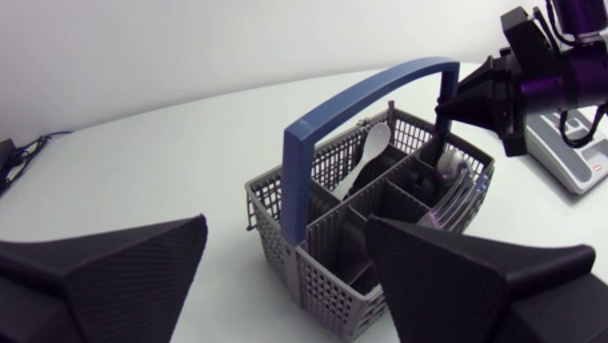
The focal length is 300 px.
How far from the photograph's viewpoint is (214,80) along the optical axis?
26.28 inches

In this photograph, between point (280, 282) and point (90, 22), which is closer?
point (280, 282)

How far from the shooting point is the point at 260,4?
591 mm

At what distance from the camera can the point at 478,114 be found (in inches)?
9.89

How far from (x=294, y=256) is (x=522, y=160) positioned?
1.549ft

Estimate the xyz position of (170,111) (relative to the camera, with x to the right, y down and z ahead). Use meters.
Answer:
(-0.306, -0.135, 0.634)

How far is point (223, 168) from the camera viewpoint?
1.548 feet

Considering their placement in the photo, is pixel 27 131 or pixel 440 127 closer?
pixel 440 127

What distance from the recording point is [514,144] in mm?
201

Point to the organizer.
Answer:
(586, 162)

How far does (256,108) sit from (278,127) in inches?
3.68

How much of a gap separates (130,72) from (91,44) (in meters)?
0.119

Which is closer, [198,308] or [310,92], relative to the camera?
[198,308]

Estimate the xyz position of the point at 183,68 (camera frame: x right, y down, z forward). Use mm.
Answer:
(-275, -233, 623)

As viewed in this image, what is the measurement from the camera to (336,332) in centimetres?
26.1

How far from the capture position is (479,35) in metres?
0.828

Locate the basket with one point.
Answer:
(332,270)

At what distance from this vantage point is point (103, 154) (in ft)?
1.690

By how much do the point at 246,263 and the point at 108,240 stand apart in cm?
29.0
